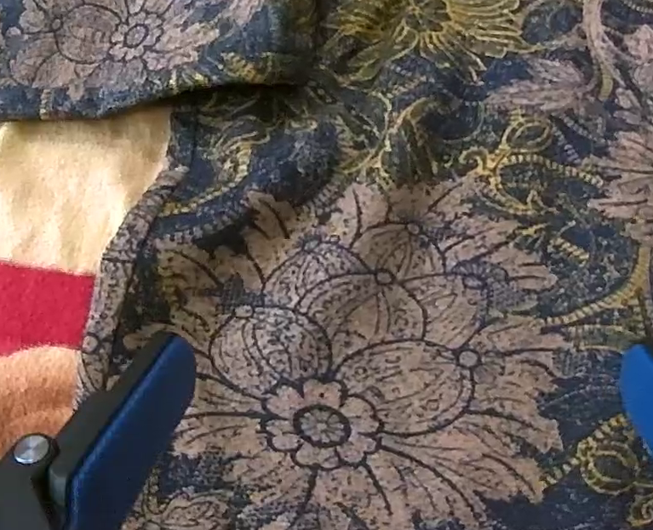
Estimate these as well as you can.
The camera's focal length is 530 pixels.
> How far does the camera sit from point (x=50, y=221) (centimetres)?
18.0 cm
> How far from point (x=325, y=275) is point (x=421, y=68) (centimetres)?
9.9 cm
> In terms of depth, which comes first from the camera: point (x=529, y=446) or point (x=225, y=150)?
point (x=529, y=446)
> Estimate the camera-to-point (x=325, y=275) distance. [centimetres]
16.3 cm
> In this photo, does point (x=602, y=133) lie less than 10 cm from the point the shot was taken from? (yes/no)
no
